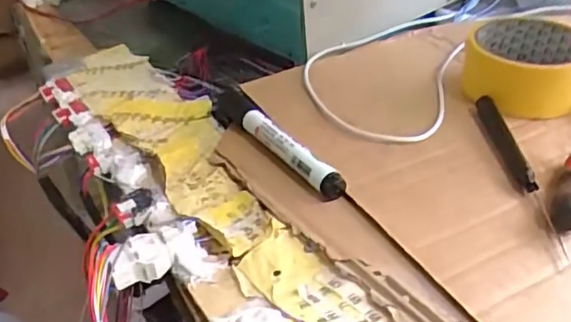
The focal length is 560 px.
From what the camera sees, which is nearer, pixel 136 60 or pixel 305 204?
pixel 305 204

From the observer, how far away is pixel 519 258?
0.957 ft

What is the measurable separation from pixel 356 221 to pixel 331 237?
18 mm

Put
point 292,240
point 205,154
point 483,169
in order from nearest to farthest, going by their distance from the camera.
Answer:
point 292,240 < point 483,169 < point 205,154

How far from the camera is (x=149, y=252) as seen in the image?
299 millimetres

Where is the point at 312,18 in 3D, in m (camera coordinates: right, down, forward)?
(0.025, -0.129, 0.509)

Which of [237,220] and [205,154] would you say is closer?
[237,220]

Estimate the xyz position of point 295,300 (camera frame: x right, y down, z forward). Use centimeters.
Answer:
(0.5, 7.0, 28.3)

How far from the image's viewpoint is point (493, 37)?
0.45 m

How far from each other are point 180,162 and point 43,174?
0.12m

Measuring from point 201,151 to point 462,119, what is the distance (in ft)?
0.61

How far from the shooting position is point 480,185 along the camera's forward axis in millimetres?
334

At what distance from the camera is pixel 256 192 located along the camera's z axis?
13.48 inches

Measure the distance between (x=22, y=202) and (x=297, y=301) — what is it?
1149 mm

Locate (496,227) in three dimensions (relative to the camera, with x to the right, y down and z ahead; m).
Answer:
(0.116, 0.036, 0.308)

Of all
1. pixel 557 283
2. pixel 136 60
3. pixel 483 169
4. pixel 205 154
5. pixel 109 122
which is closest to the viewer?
pixel 557 283

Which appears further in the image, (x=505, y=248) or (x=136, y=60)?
(x=136, y=60)

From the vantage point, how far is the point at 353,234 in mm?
310

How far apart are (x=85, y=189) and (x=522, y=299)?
28.7 cm

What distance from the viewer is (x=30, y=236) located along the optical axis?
4.244 feet

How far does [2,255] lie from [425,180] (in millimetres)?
1231

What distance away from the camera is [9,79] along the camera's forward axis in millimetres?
2249

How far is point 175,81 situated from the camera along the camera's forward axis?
1.582 feet
